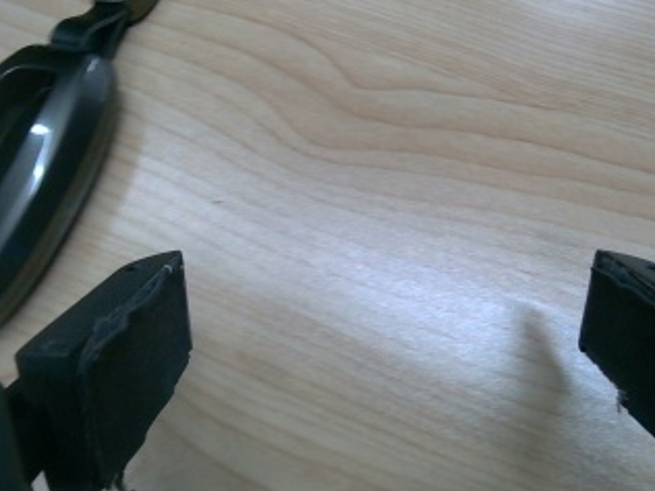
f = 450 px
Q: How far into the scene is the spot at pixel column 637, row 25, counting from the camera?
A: 0.142m
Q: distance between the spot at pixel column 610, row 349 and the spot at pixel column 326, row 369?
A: 0.062m
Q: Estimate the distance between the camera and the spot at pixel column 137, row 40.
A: 0.158m
